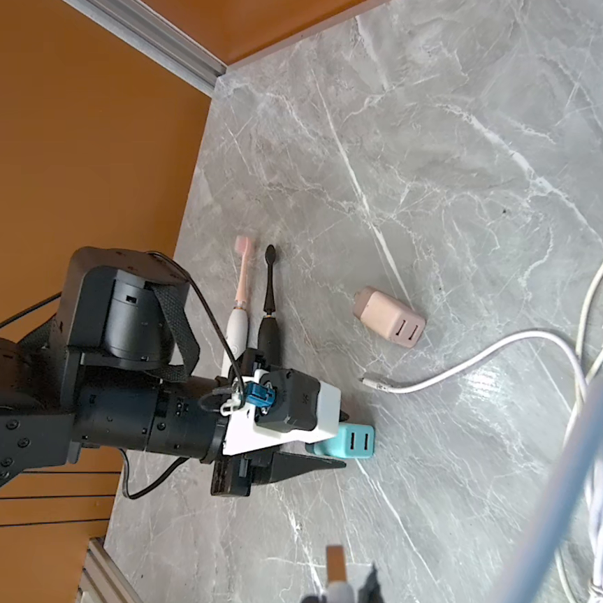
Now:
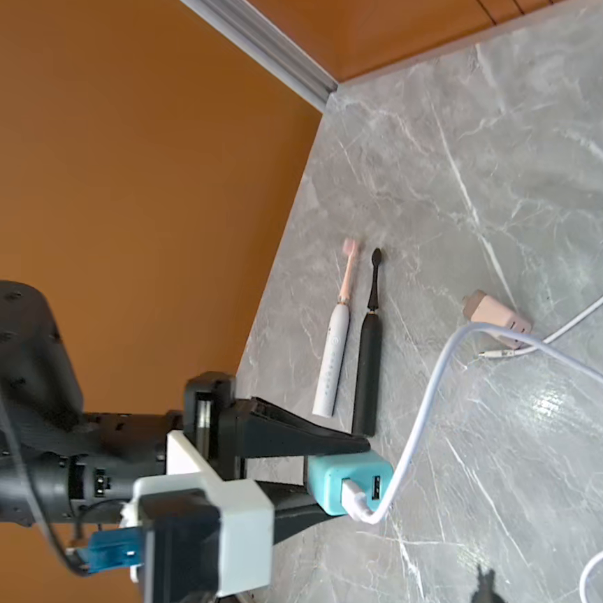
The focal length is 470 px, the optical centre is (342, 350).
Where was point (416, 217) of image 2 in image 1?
[308, 208]
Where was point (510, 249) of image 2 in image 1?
[401, 238]
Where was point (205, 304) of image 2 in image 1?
hidden
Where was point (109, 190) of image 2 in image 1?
out of view
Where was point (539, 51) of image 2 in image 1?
[418, 20]
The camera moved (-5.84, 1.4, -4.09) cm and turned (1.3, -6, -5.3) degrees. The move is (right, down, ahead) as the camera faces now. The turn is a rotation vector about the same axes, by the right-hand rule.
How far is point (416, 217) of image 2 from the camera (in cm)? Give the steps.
Same point in image 1: (308, 208)
Lens distortion: small, but non-square pixels can throw off triangulation
Estimated depth ≈ 56.5 cm
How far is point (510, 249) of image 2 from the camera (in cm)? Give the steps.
Same point in image 1: (401, 238)
Lens distortion: small, but non-square pixels can throw off triangulation
Estimated depth ≈ 45.5 cm
